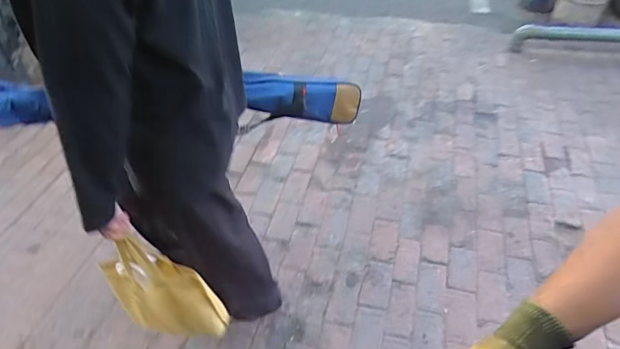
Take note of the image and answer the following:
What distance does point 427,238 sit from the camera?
5.656 feet

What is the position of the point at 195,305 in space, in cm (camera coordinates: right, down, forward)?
(-28.9, 33.1, 112.3)

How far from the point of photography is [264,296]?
1.42 m

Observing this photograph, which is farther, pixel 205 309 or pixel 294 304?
pixel 294 304

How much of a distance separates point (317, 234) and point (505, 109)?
1200 millimetres

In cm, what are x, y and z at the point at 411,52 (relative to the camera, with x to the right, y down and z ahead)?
(60.0, -72.6, 267.8)

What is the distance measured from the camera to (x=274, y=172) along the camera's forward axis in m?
1.99

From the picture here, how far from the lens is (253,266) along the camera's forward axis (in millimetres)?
1316

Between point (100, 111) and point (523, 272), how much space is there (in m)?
1.45

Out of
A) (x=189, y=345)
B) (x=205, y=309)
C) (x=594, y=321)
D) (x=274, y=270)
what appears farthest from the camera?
(x=274, y=270)

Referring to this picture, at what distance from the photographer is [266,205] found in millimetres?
1860

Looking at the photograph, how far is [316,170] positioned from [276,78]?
0.80 m

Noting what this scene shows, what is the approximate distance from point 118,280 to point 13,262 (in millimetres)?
786

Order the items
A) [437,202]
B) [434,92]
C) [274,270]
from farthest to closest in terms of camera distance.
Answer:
[434,92]
[437,202]
[274,270]

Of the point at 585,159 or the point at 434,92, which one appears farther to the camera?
the point at 434,92

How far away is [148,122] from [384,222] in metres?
1.19

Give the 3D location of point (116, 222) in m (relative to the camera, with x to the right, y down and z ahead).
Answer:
(-0.404, 0.101, 0.926)

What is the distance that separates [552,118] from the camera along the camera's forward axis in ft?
7.21

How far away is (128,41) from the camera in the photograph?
64.7cm

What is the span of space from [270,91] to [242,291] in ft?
2.00

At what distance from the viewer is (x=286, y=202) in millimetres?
1884

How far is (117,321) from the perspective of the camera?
1432mm
